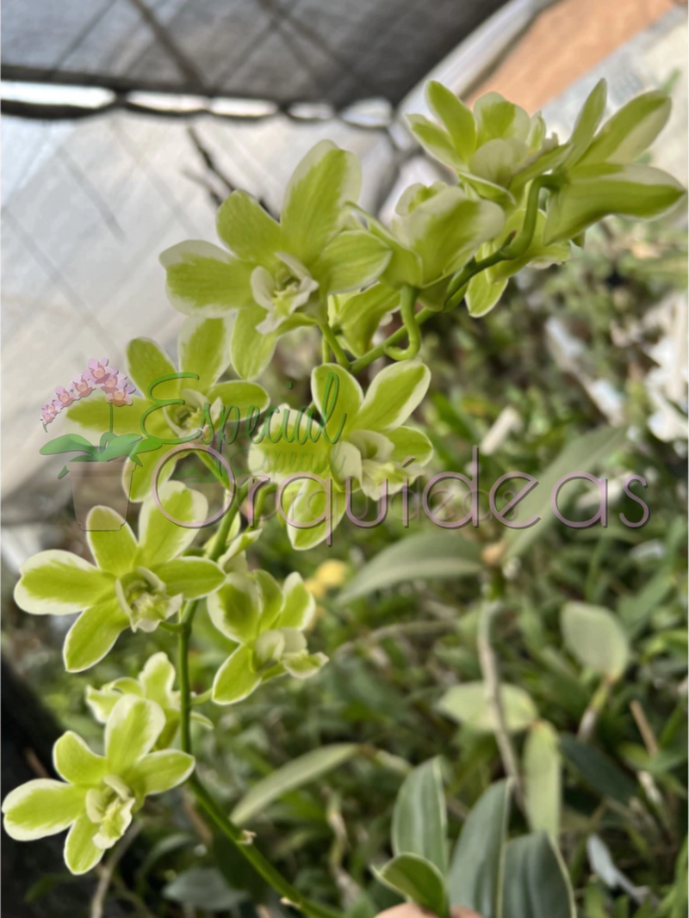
What length does the orchid flower center @ [109, 810] have? Reply in plain English.
The estimate for the length of the orchid flower center @ [109, 810] is 2.0 cm.
the green leaf @ [415, 563] how wide
Reply in plain English.
From the image, the width of the green leaf @ [415, 563] is estimated at 2.5 cm.
how wide is the green orchid flower @ [279, 258], more than 9 cm? Return a boolean.
false
How far does the orchid flower center @ [109, 810] lie from the point of view of this shot? Reply in plain English.
Measured from the camera, the orchid flower center @ [109, 810] is 28.1 cm away.
